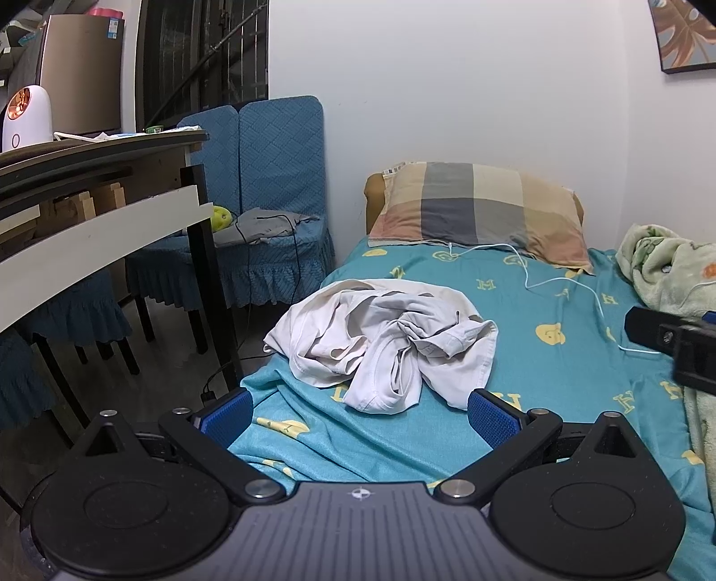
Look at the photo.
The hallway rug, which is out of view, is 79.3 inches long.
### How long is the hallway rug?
79.3 inches

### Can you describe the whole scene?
A bed with a patterned sheet stands against pale walls, with a pillow at its head and a rumpled piece of cloth lying on it. To the left are a table and chairs with blue covers. Parts of a black gripper fill the bottom of the view.

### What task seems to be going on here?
The gripper seems to be about to handle or fold the crumpled cloth on the bed.

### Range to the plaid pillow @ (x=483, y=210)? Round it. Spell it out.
ninety-seven centimetres

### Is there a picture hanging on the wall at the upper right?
Yes, partly in view.

